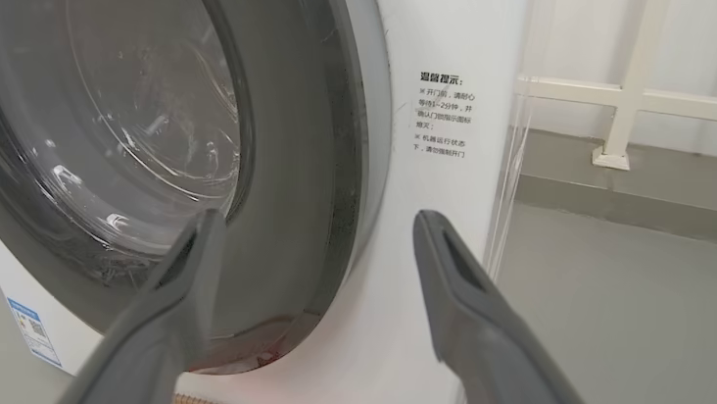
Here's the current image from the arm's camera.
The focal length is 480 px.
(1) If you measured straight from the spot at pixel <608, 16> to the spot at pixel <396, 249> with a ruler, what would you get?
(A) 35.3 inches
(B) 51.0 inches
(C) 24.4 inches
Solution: A
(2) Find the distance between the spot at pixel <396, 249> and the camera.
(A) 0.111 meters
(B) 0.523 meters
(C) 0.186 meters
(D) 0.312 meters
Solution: D
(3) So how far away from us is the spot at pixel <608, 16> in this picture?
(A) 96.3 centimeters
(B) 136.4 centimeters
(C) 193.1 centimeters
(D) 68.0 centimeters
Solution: A
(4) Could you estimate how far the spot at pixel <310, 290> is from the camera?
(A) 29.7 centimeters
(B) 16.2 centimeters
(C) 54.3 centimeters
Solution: A
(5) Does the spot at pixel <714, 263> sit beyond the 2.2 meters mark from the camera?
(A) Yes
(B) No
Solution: B
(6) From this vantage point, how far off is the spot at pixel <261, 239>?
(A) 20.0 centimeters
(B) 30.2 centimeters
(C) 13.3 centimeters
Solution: B
